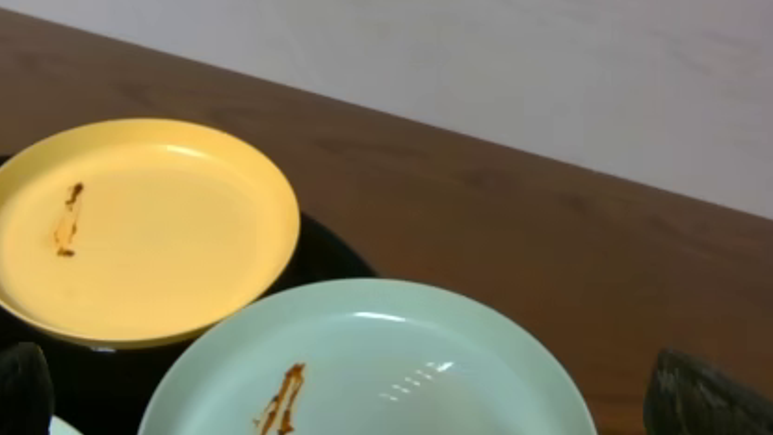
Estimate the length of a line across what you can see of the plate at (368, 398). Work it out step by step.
True size ≈ 18.5 cm
Edges: (153, 397), (580, 397)
Size in pixels = 580 − 153 = 427 px
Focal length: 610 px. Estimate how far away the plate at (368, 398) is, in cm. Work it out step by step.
Depth = focal length × true size / size in pixels = 610 × 18.5 / 427 = 26.4 cm
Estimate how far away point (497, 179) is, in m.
0.496
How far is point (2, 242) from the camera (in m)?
0.331
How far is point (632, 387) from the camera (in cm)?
32.3
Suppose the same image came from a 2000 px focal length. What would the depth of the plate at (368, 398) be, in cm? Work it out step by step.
Depth = focal length × true size / size in pixels = 2000 × 18.5 / 427 = 86.7 cm
